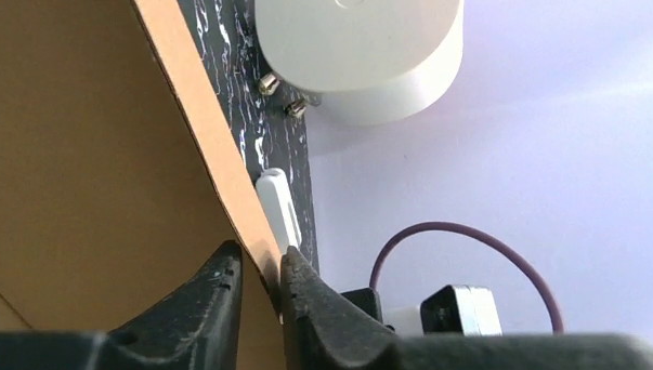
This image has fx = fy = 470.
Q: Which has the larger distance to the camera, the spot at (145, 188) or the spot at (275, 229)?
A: spot at (275, 229)
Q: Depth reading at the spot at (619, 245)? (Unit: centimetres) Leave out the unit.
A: 70.8
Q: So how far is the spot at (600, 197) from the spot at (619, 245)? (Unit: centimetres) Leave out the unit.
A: 7.1
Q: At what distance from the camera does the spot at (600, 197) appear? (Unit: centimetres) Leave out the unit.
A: 72.1
